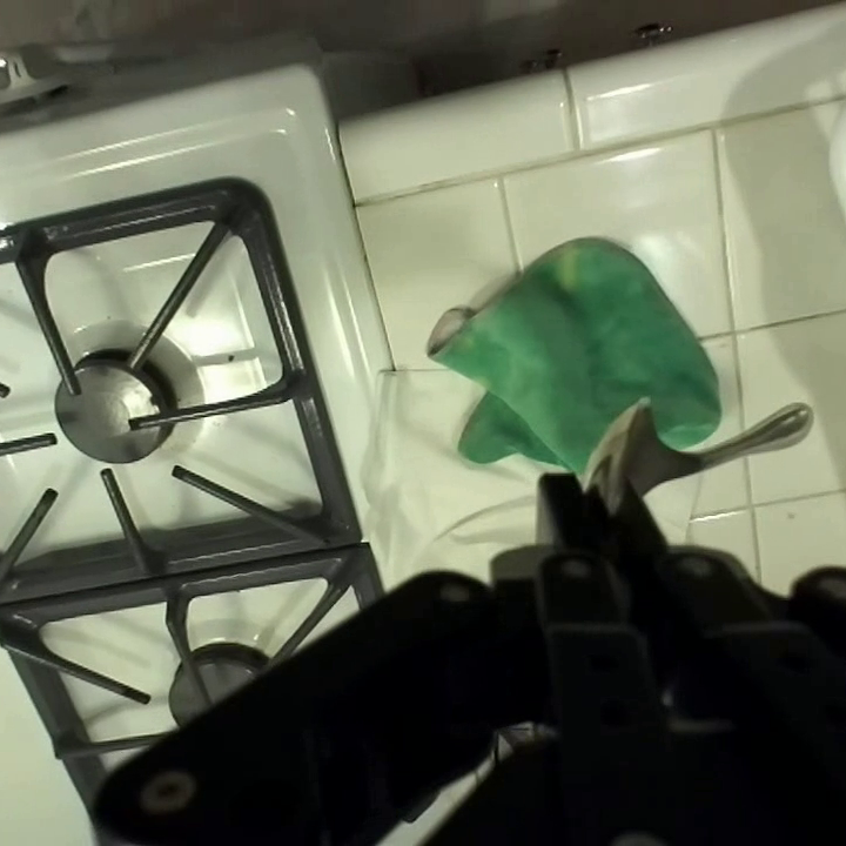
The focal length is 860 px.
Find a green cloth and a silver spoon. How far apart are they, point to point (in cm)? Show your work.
Green cloth: at (579, 344), depth ≈ 47.8 cm
Silver spoon: at (637, 462), depth ≈ 16.5 cm
Gap across the image ≈ 6.7 cm
Depth gap = 47.8 - 16.5 = 31.3 cm
Distance = sqrt(gap across the image^2 + depth gap^2) = sqrt(6.7^2 + 31.3^2) = 32.0 cm
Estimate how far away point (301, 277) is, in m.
0.489
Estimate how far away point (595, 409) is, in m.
0.468
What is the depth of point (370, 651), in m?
0.107
